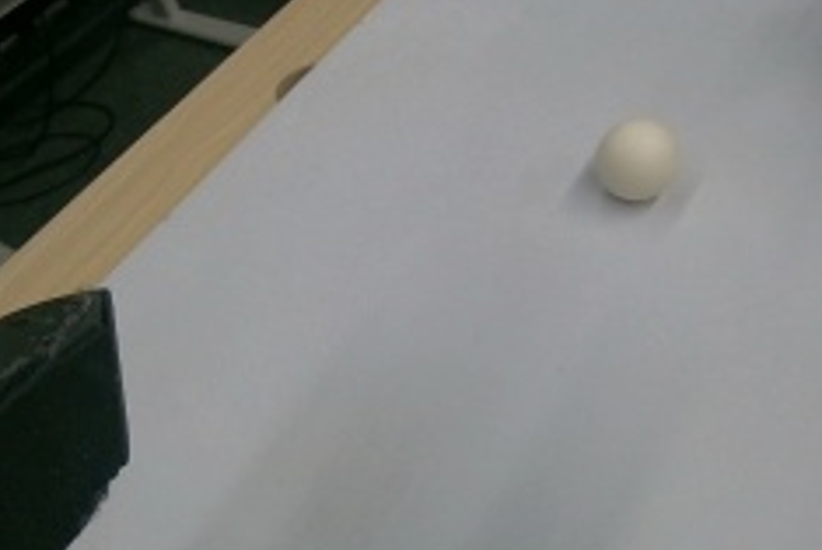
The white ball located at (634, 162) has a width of 37 mm.
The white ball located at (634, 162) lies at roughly 362 mm from the camera.
